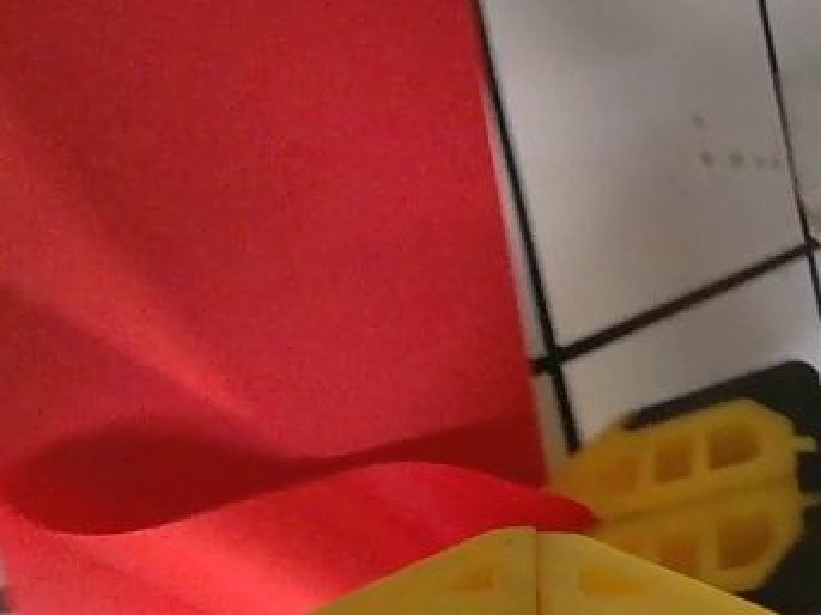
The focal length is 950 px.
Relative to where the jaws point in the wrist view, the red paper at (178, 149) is two centimetres up.
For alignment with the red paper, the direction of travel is left.
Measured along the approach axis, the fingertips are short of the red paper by seven centimetres.
